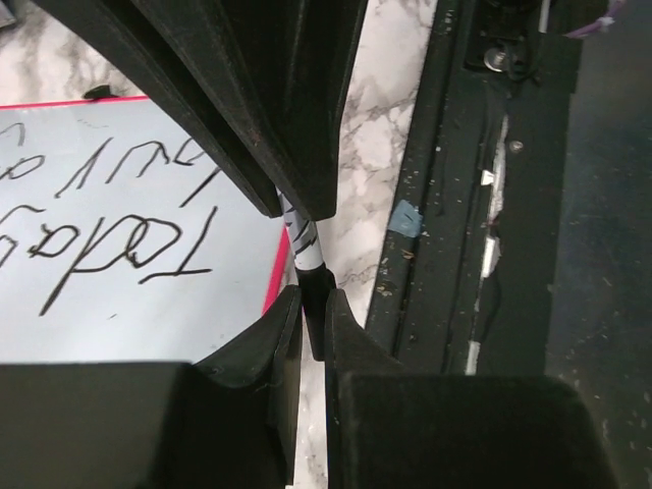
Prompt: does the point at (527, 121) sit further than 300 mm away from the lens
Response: Yep.

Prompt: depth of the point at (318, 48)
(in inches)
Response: 4.2 in.

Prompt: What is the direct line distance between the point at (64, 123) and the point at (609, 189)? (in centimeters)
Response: 51.8 cm.

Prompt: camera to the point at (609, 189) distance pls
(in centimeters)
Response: 36.7 cm.

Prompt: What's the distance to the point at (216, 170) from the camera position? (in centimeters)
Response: 29.4 cm.

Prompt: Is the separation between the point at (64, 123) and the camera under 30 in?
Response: Yep.

